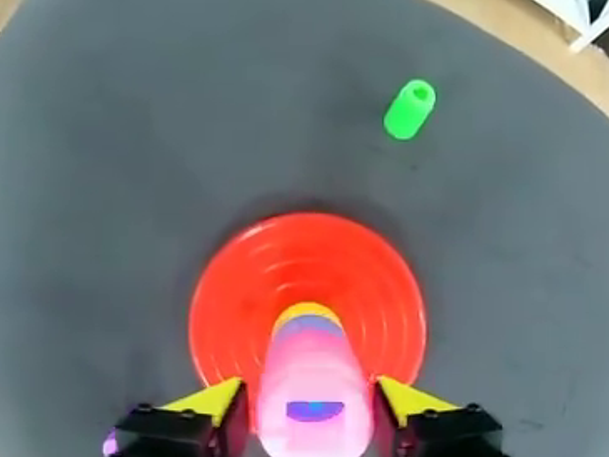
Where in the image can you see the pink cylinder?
(314,402)

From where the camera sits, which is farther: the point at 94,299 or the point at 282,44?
the point at 282,44

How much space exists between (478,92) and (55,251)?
399 mm

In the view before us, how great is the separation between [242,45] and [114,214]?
0.179m

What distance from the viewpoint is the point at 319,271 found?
0.764 ft

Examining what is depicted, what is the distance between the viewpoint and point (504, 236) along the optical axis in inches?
10.22

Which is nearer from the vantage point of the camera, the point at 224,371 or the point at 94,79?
the point at 224,371

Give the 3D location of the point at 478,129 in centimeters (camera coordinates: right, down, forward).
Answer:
(14.7, -8.8, 27.0)

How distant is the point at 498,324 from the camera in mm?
251

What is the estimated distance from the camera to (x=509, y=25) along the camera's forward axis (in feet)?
3.374

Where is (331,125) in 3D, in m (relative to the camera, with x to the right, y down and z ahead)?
(0.020, -0.081, 0.269)

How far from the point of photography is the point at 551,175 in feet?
0.874

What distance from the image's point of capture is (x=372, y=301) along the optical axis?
0.230m

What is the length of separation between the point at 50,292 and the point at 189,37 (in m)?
0.259

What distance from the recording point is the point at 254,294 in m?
0.230

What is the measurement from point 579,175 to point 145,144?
1.309ft

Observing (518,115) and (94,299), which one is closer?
(94,299)

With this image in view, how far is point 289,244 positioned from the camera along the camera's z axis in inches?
9.28
